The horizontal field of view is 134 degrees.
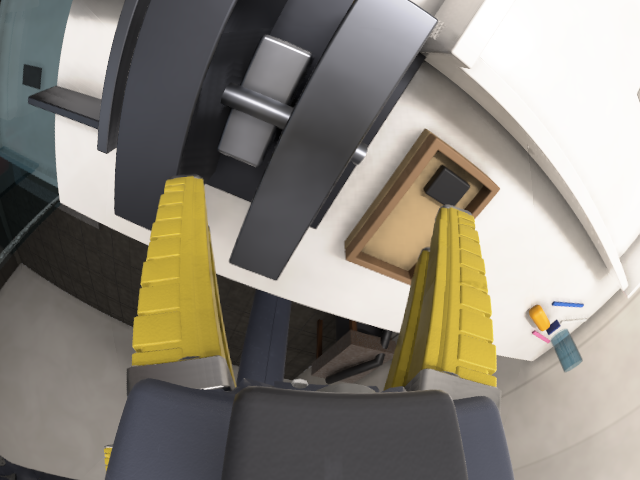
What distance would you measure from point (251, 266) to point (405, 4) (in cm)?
18.9

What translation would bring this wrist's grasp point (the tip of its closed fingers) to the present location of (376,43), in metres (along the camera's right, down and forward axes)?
(0.026, -0.082, -0.043)

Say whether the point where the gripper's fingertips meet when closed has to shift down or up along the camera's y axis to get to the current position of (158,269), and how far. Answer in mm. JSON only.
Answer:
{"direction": "down", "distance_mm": 20}

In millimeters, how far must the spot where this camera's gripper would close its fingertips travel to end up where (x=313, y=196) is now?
19

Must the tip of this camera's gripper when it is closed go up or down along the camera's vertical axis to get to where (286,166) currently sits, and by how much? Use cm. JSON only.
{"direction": "up", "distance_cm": 3.0}

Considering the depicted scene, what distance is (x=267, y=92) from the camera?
172 millimetres

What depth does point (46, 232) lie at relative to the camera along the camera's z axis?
143.2 cm

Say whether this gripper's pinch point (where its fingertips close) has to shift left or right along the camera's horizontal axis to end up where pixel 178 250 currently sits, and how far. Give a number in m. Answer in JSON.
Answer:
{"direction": "left", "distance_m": 0.047}

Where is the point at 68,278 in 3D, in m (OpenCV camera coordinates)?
(-2.353, 0.360, 1.770)

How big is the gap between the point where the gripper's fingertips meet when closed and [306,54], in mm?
116

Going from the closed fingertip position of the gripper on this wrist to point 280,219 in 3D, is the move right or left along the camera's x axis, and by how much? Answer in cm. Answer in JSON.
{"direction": "left", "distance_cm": 2.5}

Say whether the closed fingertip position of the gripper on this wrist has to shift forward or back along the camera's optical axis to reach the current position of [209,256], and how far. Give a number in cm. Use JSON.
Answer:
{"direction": "back", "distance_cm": 5.4}

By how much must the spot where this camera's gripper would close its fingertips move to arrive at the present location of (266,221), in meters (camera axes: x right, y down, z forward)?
(-0.034, -0.001, 0.023)

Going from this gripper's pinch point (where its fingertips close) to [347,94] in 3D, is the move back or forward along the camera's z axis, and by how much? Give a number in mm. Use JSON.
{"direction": "back", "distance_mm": 26}

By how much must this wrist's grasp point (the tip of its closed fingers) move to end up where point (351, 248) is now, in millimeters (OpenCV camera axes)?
(38, 21, 185)

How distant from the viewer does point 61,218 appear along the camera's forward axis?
134.9 centimetres

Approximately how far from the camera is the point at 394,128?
26.7 centimetres

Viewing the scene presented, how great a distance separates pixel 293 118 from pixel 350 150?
3.5cm

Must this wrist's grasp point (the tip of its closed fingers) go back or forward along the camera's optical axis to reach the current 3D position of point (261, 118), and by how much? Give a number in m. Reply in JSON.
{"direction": "forward", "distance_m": 0.027}

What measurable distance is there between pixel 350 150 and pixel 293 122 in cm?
3.4
